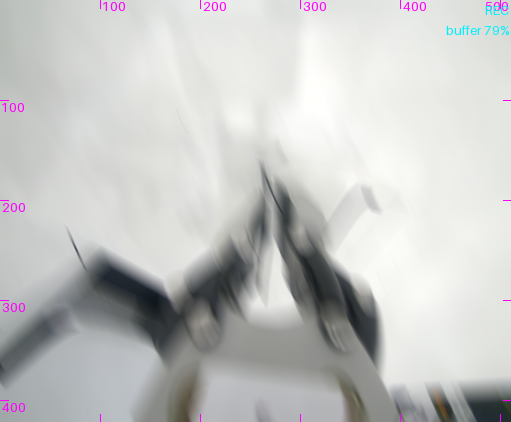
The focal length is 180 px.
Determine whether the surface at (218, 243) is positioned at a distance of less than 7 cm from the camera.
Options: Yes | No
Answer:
No
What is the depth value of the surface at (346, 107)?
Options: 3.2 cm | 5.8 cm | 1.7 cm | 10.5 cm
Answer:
10.5 cm
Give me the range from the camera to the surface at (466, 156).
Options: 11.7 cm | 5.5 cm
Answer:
11.7 cm
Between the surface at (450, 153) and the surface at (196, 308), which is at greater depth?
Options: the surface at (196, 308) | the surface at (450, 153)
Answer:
the surface at (450, 153)
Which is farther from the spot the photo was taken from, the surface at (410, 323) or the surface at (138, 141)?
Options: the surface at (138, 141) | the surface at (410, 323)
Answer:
the surface at (410, 323)
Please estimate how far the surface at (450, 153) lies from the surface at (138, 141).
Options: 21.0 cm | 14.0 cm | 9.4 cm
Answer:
21.0 cm
